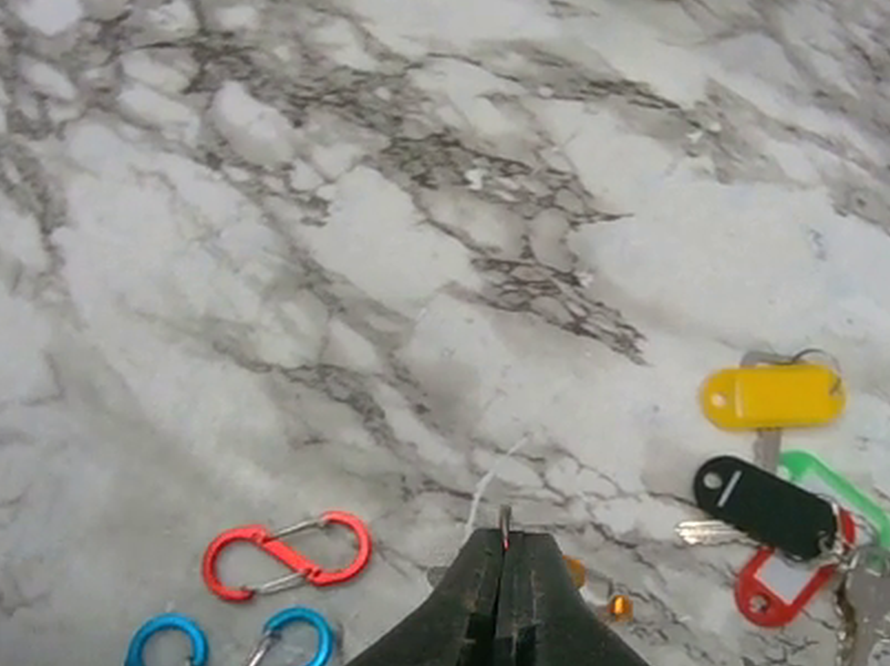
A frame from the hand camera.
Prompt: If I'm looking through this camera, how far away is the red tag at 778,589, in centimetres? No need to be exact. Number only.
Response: 28

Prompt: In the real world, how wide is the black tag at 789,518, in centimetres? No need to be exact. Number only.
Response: 2

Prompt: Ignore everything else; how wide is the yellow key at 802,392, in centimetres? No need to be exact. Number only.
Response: 2

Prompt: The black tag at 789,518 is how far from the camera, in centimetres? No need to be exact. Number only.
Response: 28

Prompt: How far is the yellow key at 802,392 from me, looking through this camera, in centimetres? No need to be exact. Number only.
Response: 30

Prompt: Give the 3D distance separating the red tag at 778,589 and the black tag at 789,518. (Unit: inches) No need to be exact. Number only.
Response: 1

